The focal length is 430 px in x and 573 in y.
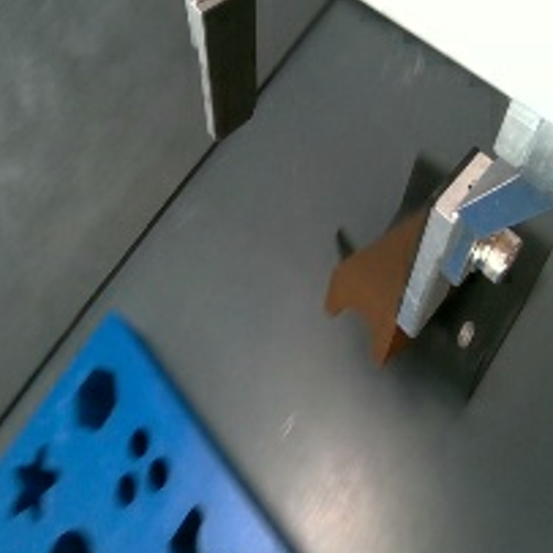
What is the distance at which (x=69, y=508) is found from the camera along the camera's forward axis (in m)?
0.329

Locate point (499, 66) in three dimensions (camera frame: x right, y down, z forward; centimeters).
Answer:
(3.7, -2.6, 7.1)

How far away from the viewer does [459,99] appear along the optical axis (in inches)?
16.59

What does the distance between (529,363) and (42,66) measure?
48.0 cm

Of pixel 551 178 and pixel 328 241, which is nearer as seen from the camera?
pixel 551 178

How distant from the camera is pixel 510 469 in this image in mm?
299

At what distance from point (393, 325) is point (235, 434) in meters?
0.181

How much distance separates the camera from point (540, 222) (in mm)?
356

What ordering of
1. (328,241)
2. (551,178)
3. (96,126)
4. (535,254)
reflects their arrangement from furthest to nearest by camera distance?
1. (96,126)
2. (328,241)
3. (535,254)
4. (551,178)

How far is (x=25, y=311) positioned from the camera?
434 millimetres

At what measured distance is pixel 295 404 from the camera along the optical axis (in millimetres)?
360

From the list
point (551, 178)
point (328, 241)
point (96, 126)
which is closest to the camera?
point (551, 178)

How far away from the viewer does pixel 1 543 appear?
0.335m

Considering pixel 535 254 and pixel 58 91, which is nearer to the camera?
pixel 535 254

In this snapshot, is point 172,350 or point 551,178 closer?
point 551,178

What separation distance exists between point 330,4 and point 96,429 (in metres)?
0.438

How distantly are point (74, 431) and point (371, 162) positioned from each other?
32.6cm

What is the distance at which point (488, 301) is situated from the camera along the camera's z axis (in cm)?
33.8

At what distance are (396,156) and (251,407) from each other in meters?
0.228

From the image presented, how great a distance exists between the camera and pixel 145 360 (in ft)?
1.171

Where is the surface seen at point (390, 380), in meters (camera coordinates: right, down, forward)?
(0.094, 0.064, 0.346)

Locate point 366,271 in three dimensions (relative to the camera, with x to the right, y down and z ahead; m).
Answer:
(0.056, -0.002, 0.263)

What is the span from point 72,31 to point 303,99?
241mm
